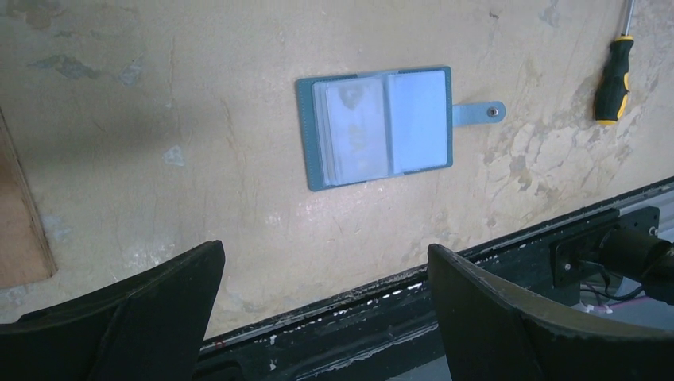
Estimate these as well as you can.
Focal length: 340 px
Suppose the screwdriver at pixel (612, 90) and the silvery-grey credit card at pixel (350, 128) swapped positions. From the camera's view, which side of the screwdriver at pixel (612, 90) would the silvery-grey credit card at pixel (350, 128) sit on, left or right?
(A) right
(B) left
(A)

After spinning the image a half circle, would the screwdriver at pixel (612, 90) lie right or left of centre?
(A) right
(B) left
(B)

